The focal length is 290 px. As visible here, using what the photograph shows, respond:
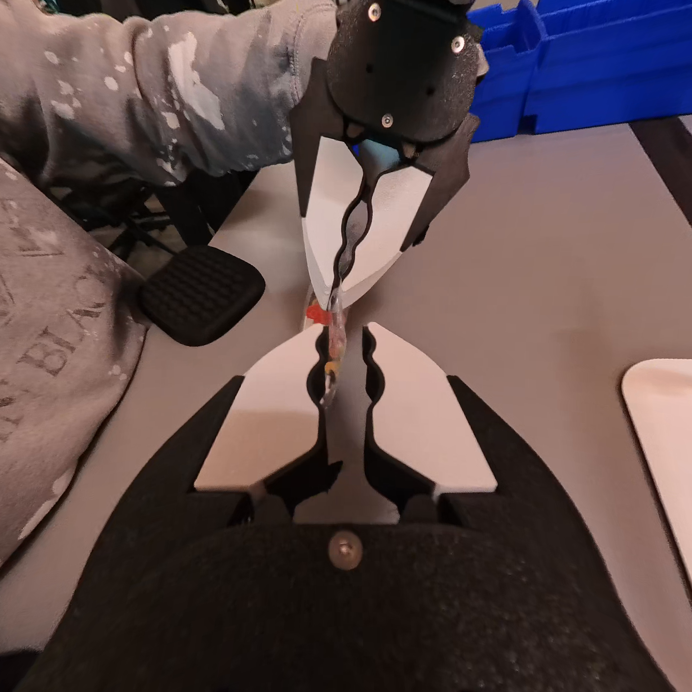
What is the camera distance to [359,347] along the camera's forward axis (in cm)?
27.4

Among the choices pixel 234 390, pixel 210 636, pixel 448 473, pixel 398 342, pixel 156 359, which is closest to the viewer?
pixel 210 636

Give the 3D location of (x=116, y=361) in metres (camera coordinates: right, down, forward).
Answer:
(-0.236, 0.016, 0.299)

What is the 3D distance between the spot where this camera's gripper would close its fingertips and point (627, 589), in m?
0.197

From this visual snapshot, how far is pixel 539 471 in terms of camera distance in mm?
66

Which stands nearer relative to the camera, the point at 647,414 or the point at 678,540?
the point at 678,540

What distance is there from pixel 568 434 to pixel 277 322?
0.269m

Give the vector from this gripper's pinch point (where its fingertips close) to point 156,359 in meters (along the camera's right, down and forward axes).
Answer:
(-0.213, 0.024, 0.184)

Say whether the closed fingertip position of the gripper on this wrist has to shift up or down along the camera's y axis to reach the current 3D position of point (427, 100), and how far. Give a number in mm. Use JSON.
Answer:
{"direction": "up", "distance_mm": 110}

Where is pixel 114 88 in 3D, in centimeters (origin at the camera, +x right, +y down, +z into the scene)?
(-21.2, -23.6, 26.6)

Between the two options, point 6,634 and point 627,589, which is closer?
point 627,589

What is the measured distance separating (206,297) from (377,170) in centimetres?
25.1

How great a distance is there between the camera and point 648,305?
231 millimetres

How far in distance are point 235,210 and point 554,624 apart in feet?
1.856

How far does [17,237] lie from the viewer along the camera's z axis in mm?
249

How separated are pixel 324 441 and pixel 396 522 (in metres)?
0.151

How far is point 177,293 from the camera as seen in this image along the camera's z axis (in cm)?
35.9

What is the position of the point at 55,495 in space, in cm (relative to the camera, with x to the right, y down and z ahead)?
(-24.5, 12.6, 24.5)

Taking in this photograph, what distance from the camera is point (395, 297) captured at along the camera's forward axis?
0.978ft

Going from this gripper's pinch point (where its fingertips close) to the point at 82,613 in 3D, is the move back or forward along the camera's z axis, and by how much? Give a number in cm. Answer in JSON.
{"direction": "back", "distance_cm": 9.9}

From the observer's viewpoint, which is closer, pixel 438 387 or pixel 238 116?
pixel 438 387

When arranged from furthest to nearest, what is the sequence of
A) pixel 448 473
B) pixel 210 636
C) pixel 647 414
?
pixel 647 414 → pixel 448 473 → pixel 210 636

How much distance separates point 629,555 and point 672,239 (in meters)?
0.270

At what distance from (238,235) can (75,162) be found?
18.4cm

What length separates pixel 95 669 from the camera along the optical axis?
0.038 meters

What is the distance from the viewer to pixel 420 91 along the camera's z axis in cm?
13.9

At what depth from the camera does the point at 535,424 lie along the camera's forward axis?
0.203m
